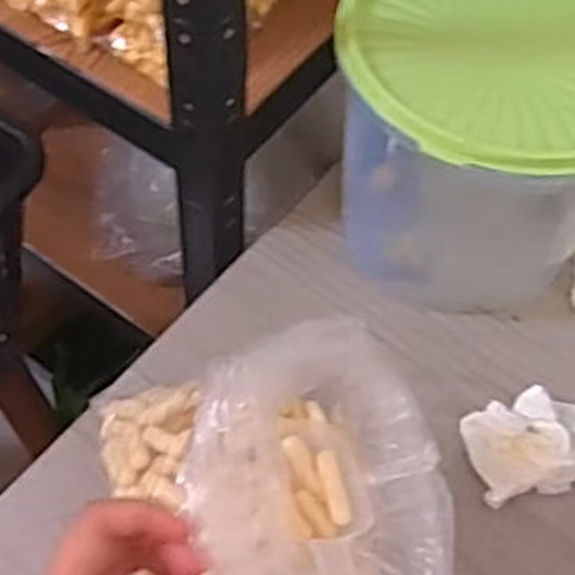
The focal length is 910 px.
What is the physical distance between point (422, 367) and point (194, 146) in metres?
0.225

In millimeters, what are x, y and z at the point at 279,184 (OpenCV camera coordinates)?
(-10, -114, 1010)

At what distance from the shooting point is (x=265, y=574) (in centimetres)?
46.4

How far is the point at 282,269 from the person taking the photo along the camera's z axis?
690mm

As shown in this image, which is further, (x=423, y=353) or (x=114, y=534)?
(x=423, y=353)

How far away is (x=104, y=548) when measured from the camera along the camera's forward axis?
1.069 feet

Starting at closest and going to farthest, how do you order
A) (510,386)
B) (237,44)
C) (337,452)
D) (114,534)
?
(114,534) < (337,452) < (237,44) < (510,386)

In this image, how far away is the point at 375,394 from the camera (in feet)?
1.721

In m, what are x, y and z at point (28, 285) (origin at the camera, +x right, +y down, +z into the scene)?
(-0.388, -0.002, 1.329)

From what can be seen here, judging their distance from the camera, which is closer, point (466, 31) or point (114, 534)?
point (114, 534)

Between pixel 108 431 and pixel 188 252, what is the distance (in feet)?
0.736

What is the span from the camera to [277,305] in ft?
2.190

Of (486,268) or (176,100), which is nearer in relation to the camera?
(176,100)

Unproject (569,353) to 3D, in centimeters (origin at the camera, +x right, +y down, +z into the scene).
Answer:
(19.5, 4.5, 66.2)

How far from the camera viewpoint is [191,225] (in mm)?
733

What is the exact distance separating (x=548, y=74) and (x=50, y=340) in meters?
0.989

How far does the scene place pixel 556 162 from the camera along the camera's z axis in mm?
507

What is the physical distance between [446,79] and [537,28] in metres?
0.079

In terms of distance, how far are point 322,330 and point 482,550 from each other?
0.647 feet

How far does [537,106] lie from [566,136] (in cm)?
3.0

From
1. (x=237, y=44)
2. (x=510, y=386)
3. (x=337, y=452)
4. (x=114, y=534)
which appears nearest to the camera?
(x=114, y=534)

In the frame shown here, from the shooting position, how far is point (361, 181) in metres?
0.667

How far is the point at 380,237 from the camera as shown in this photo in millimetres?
682
